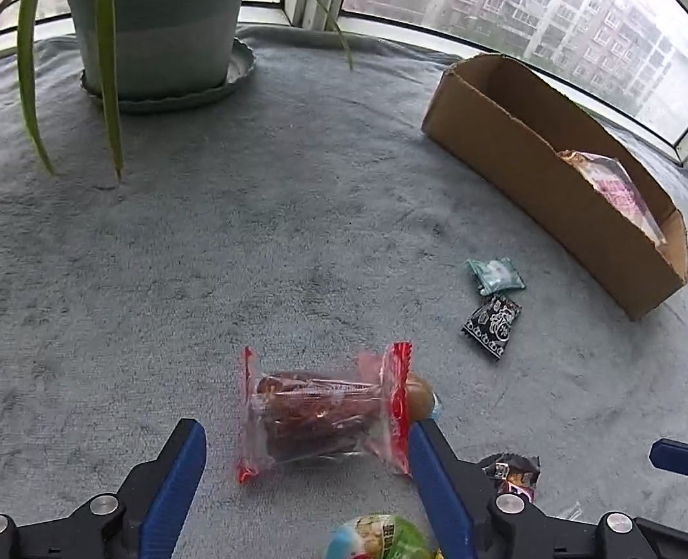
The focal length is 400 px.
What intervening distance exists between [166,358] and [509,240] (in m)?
0.235

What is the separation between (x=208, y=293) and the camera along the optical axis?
0.187 meters

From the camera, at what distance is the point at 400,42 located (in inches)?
16.56

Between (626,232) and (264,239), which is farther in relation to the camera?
(626,232)

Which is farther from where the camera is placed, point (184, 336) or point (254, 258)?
point (254, 258)

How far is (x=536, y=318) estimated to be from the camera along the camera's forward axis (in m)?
0.236

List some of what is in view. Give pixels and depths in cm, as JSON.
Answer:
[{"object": "black packet", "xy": [493, 323], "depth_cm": 21.2}, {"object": "potted spider plant", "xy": [160, 29], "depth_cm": 20.1}, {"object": "teal packet", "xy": [494, 275], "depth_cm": 23.6}]

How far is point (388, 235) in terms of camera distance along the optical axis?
9.42 inches

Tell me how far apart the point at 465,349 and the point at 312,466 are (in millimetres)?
104

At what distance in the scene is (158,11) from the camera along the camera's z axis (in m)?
0.187

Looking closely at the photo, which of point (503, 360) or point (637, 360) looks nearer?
point (503, 360)

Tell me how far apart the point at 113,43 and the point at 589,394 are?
1.102 ft

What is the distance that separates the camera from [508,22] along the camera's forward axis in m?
0.440

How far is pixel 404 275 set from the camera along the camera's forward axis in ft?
0.737

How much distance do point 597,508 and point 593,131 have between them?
36.0 centimetres

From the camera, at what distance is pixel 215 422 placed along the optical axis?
15.4 cm

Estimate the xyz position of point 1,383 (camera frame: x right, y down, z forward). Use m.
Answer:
(-0.160, 0.045, 0.130)

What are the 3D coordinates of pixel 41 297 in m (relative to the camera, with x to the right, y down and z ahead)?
(-0.153, 0.005, 0.160)
